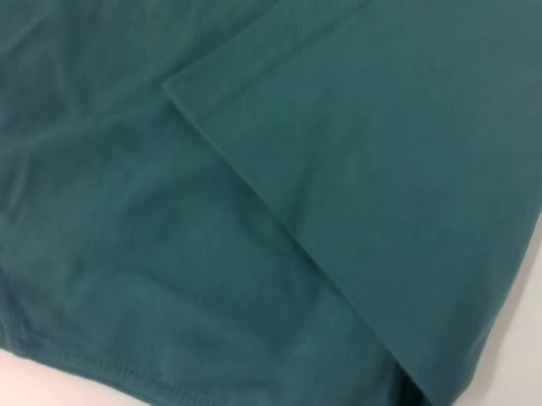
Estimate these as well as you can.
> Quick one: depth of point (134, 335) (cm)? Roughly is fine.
roughly 20 cm
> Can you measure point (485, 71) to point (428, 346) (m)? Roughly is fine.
roughly 0.11 m
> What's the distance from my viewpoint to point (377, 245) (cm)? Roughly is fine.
roughly 20 cm
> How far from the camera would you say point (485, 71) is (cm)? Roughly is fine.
roughly 21 cm
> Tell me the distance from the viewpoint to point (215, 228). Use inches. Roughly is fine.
roughly 8 in
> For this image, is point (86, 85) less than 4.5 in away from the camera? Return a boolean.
false
